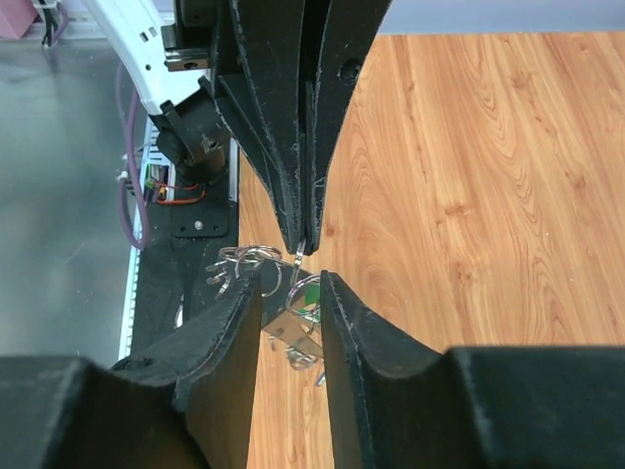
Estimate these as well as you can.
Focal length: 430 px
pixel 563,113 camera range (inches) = 25.5
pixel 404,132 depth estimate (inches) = 24.3
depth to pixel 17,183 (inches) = 21.5
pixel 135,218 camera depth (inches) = 21.0
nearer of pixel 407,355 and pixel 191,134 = pixel 407,355
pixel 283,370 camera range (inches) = 18.7
